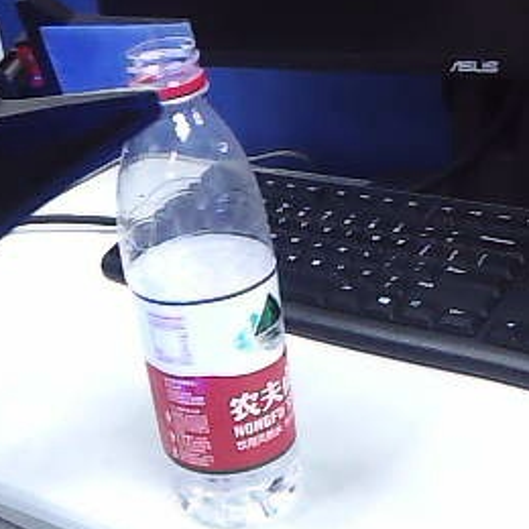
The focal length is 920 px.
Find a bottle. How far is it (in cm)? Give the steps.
Location: (192, 216)
Edges: (133, 296), (276, 266)
Span in pixels = √((276 - 133)² + (296 - 266)²) = 146 px
True span ≈ 6.0 cm
Distance from the camera = focal length × true span / span in pixels = 920 × 6.0 / 146 = 37.8 cm
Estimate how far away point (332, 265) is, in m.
0.604
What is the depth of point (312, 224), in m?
0.654
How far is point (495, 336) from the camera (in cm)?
51.4
